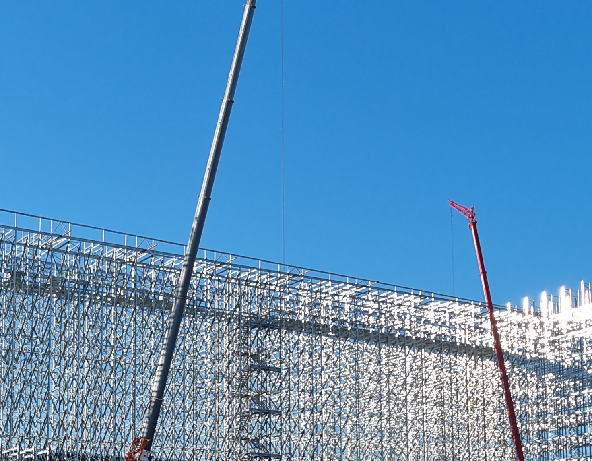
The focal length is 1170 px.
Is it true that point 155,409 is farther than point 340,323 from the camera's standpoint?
No

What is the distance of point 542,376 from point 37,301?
3599 centimetres

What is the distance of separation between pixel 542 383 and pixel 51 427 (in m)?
35.3

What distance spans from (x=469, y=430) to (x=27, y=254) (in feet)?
104

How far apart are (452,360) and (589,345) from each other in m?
9.63

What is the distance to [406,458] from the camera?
239 feet

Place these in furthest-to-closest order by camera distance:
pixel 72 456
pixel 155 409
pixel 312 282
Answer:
pixel 312 282, pixel 72 456, pixel 155 409

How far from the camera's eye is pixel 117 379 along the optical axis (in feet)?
206

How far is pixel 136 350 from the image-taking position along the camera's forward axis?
63.7 metres

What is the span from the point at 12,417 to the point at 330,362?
68.2ft

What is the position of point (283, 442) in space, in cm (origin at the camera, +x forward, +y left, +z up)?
(6764, 74, -1227)

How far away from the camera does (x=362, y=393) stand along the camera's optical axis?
7156 cm

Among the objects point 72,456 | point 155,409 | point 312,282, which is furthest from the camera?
point 312,282

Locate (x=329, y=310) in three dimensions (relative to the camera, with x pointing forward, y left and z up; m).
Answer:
(71.35, -2.02, -4.87)

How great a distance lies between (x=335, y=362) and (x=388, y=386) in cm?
400

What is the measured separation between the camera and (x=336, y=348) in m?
71.4

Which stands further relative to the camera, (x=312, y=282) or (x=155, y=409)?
(x=312, y=282)

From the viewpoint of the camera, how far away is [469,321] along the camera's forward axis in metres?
77.4

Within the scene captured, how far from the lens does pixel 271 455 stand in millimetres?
66235

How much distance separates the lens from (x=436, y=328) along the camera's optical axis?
2983 inches

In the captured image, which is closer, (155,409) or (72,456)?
(155,409)

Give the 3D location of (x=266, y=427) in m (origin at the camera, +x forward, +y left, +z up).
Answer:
(66.76, 1.68, -11.26)

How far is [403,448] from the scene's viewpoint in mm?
72643
